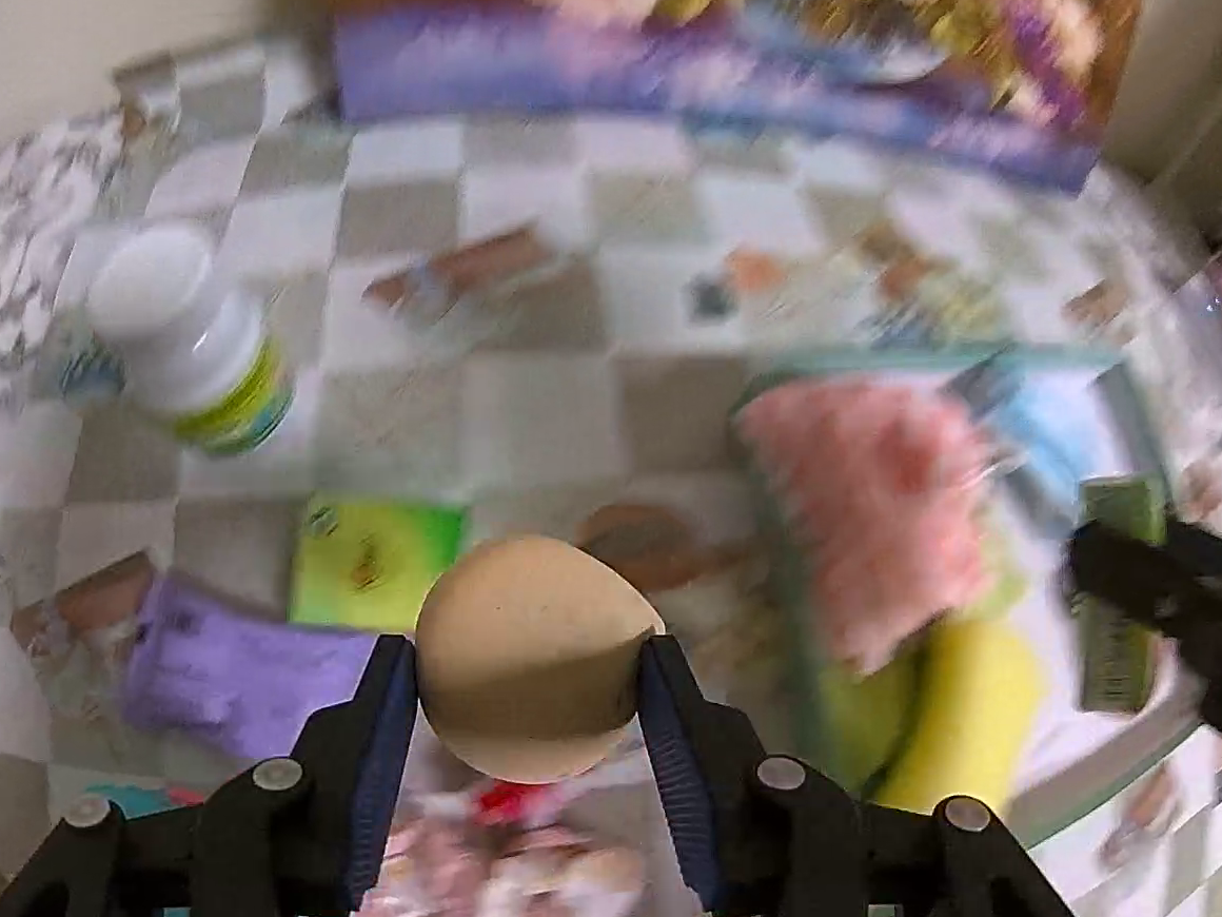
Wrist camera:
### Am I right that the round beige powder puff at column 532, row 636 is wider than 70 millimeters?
Nope.

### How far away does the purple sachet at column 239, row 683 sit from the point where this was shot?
About 224 millimeters.

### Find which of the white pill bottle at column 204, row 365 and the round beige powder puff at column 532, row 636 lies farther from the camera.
The white pill bottle lies farther out.

